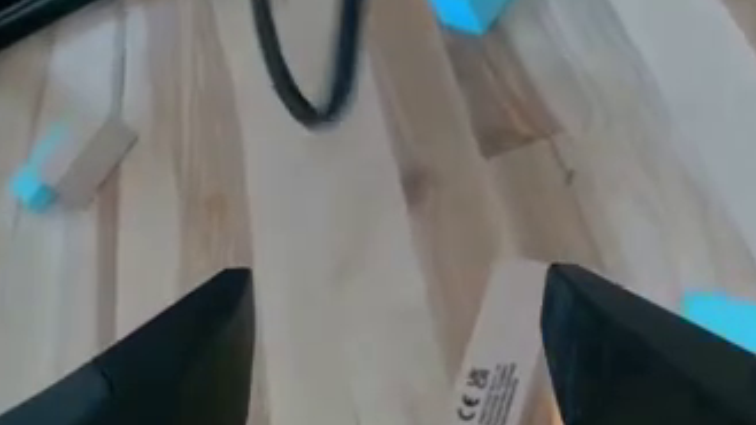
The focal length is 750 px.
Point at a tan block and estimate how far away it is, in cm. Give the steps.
Position in the image: (472, 421)
Opposite edges: (450, 399), (520, 420)
Span in pixels = √((520 − 450)² + (420 − 399)²) = 73 px
Real span ≈ 2.9 cm
Distance = focal length × real span ÷ span in pixels = 750 × 2.9 ÷ 73 = 29.8 cm
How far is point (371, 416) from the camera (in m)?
0.33
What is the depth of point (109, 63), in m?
0.56
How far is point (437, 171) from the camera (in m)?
0.38
